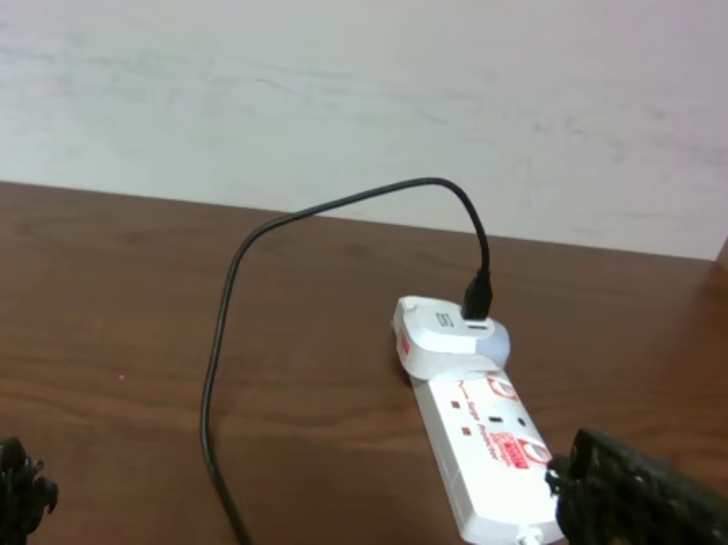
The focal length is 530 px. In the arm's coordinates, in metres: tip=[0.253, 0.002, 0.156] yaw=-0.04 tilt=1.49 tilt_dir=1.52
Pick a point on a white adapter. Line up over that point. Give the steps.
White adapter: pixel (452, 350)
Where the gripper would land: below the image
Gap right in the image ≈ 0.117 m
Gap up in the image ≈ 0.213 m
Image right, in the arm's axes = (cos(yaw), sin(yaw)) = (cos(-0.04), sin(-0.04)) = (0.999, -0.040)
Image up, in the arm's axes = (-sin(yaw), cos(yaw)) = (0.040, 0.999)
Move = gap right · image right + gap up · image up = 0.117 · (0.999, -0.040) + 0.213 · (0.040, 0.999) = (0.125, 0.208) m
New position = tip + move = (0.253, 0.002) + (0.125, 0.208) = (0.378, 0.210) m
Length of the move = √(0.125² + 0.208²) = 0.243 m
Lined up to begin with (within 0.02 m)? 0.243 ≥ 0.02, so no
